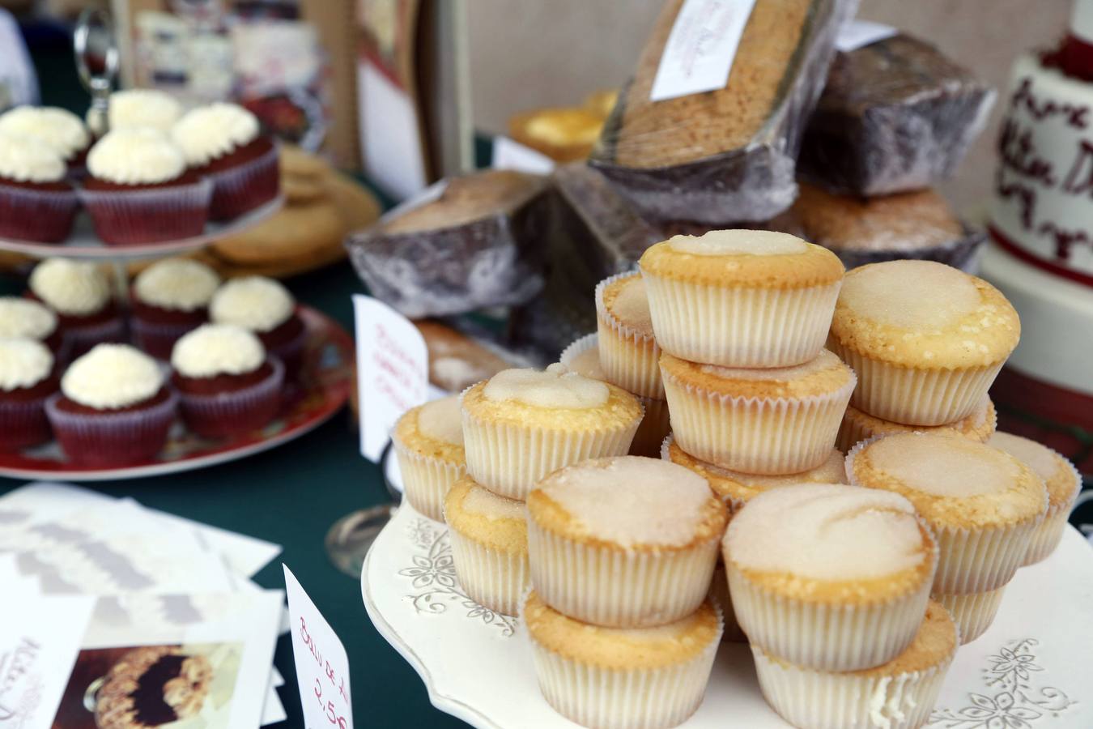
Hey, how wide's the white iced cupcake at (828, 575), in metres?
roughly 0.068 metres

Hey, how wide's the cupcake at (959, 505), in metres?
roughly 0.065 metres

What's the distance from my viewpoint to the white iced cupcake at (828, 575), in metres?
roughly 0.494 metres

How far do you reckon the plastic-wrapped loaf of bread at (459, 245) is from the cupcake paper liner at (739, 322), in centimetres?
roughly 28.9 centimetres

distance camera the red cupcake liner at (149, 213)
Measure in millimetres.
roughly 842 millimetres

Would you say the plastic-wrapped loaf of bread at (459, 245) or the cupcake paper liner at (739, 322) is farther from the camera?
the plastic-wrapped loaf of bread

